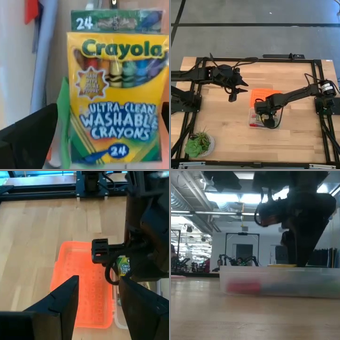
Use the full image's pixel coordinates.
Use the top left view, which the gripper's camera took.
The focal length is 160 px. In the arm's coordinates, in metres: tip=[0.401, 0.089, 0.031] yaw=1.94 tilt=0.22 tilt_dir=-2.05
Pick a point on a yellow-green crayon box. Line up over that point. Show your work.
Yellow-green crayon box: pixel (119, 94)
Spot straight below the gripper: (112, 111)
Gap right in the picture ≈ 0.004 m
Gap up in the picture ≈ 0.014 m
Picture right, in the arm's axes = (cos(yaw), sin(yaw)) = (cos(1.94), sin(1.94)) = (-0.361, 0.933)
Picture up, in the arm's axes = (-sin(yaw), cos(yaw)) = (-0.933, -0.361)
Move = gap right × picture right + gap up × picture up = 0.004 × (-0.361, 0.933) + 0.014 × (-0.933, -0.361) = (-0.015, -0.001) m
New position = tip + move = (0.401, 0.089) + (-0.015, -0.001) = (0.386, 0.088) m
Length of the move = √((-0.015)² + (-0.001)²) = 0.015 m
Lined up to begin with (within 0.02 m)? 0.015 < 0.02, so yes
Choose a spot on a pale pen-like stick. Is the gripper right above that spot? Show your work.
Pale pen-like stick: pixel (41, 47)
Spot straight below the gripper: (112, 111)
Gap right in the picture ≈ -0.061 m
Gap up in the picture ≈ 0.045 m
Picture right, in the arm's axes = (cos(yaw), sin(yaw)) = (cos(1.94), sin(1.94)) = (-0.361, 0.933)
Picture up, in the arm's axes = (-sin(yaw), cos(yaw)) = (-0.933, -0.361)
Move = gap right × picture right + gap up × picture up = -0.061 × (-0.361, 0.933) + 0.045 × (-0.933, -0.361) = (-0.020, -0.073) m
New position = tip + move = (0.401, 0.089) + (-0.020, -0.073) = (0.381, 0.016) m
Length of the move = √((-0.020)² + (-0.073)²) = 0.076 m
Lined up (within 0.02 m)? 0.076 ≥ 0.02, so no
